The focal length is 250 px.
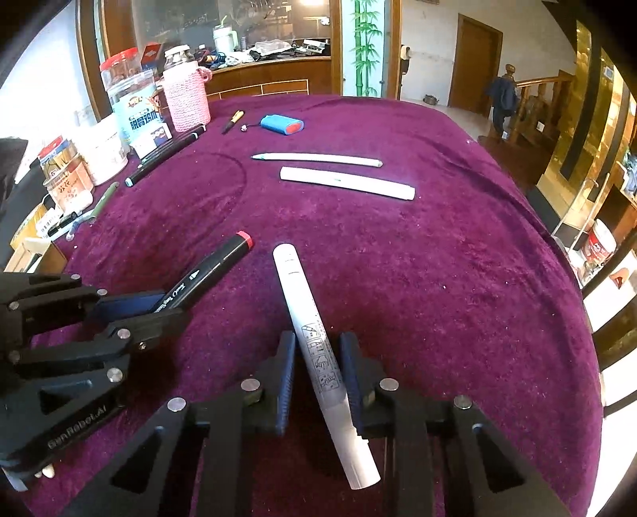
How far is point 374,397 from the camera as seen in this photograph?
0.242 ft

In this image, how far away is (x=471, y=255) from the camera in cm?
16.4

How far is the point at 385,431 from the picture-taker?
0.063m

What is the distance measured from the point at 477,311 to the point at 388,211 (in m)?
0.109

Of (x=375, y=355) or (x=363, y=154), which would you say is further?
(x=363, y=154)

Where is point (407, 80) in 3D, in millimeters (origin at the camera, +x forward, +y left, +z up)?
(2933, -1552, 3238)

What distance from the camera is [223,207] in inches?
8.20

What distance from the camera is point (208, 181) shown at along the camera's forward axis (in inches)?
9.50

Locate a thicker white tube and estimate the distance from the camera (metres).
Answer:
(347, 183), 0.212 metres

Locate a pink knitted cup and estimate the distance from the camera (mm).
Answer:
(186, 100), 319 mm

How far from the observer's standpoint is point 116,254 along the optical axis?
7.10 inches

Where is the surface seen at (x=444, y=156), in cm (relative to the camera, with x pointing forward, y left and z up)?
(26.7, -17.3, 15.7)

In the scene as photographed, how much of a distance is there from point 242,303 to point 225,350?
32 millimetres

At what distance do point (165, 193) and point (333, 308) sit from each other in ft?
0.778

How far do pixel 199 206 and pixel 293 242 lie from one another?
4.39 inches

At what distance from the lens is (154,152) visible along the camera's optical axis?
11.83 inches

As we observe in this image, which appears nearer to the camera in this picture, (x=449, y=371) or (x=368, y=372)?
(x=368, y=372)

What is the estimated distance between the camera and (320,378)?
0.345 ft

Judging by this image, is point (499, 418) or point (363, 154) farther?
point (363, 154)
